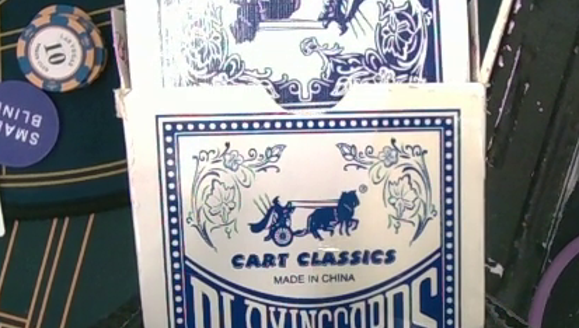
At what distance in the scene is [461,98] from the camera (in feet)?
0.35

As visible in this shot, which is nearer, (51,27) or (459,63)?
(459,63)

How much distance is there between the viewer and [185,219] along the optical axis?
0.360 feet

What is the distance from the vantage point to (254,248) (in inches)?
4.29

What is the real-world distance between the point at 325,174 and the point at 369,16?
0.03m

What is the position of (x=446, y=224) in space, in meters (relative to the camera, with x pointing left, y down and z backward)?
(-0.029, 0.011, -0.107)

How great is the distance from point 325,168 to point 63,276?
0.29 meters

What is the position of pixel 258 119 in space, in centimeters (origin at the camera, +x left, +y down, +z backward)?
(0.5, -0.8, -10.8)

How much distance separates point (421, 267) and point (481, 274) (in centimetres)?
1.1

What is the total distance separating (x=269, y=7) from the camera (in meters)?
0.11

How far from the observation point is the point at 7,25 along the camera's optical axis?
0.35m

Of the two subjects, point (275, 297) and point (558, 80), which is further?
point (558, 80)

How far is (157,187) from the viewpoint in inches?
4.32

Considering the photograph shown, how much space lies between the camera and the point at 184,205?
0.359ft

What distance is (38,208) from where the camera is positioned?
353mm

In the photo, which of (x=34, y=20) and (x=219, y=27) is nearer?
(x=219, y=27)

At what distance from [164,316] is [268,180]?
3.1 cm

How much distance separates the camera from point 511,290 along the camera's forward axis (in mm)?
343

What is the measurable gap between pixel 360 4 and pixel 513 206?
0.881 feet

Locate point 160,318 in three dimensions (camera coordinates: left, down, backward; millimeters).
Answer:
(23, 28, -111)
